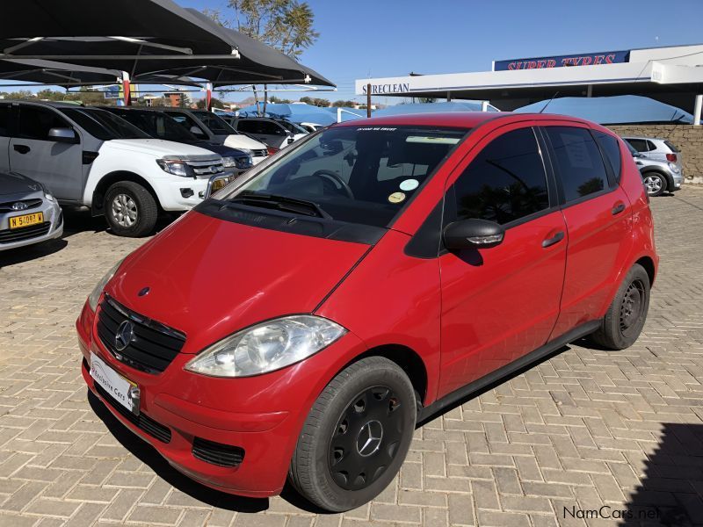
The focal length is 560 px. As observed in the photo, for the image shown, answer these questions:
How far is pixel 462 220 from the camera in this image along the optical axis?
112 inches

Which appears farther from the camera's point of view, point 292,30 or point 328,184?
point 292,30

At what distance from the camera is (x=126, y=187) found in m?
7.92

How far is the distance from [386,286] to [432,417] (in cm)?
128

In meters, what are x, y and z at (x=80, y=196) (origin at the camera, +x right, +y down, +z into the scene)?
(-3.96, -0.98, 8.14)

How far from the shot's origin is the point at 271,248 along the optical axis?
262 centimetres

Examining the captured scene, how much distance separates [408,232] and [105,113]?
26.3 ft

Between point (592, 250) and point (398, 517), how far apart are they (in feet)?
7.09

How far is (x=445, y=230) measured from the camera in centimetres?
272

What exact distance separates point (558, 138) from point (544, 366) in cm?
166

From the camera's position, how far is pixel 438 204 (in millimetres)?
2781

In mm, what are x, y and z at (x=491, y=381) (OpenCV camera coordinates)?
(802, 677, 3188)

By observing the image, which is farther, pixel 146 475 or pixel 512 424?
pixel 512 424

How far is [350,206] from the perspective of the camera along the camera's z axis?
9.60 feet

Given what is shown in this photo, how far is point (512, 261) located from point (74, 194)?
7216mm

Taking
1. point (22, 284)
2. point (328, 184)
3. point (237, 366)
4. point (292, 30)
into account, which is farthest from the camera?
point (292, 30)

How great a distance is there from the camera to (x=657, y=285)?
646 cm

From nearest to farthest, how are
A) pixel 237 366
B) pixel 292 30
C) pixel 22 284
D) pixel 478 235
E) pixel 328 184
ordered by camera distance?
pixel 237 366
pixel 478 235
pixel 328 184
pixel 22 284
pixel 292 30

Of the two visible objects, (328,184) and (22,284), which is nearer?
(328,184)

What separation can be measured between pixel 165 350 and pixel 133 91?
71.6 ft

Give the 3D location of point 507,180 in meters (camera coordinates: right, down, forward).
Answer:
(0.89, -0.47, 3.18)

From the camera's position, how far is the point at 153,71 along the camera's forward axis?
17.3 metres

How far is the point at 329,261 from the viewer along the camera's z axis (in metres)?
2.47
